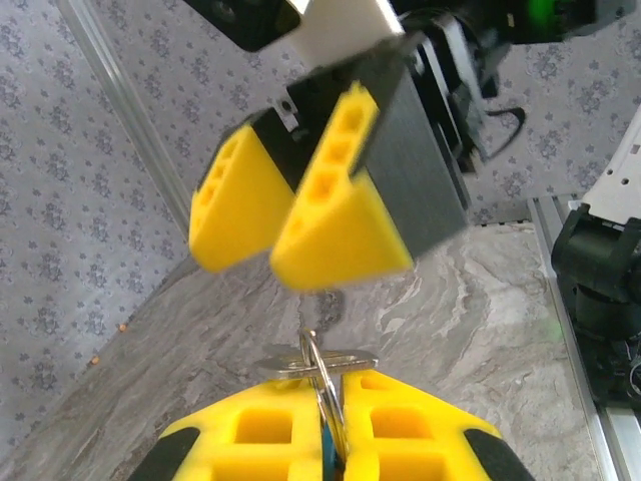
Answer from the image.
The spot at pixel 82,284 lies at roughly 0.699 m from the camera.
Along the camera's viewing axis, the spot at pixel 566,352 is 0.433 m out.
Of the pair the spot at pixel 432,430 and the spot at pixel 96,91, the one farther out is the spot at pixel 96,91.
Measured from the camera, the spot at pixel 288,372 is 0.077 m away.
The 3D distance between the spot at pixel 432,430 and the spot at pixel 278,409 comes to 0.027 m.
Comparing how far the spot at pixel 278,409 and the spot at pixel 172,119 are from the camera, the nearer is the spot at pixel 278,409.
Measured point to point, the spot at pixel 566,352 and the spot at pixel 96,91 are 0.890 m apart.
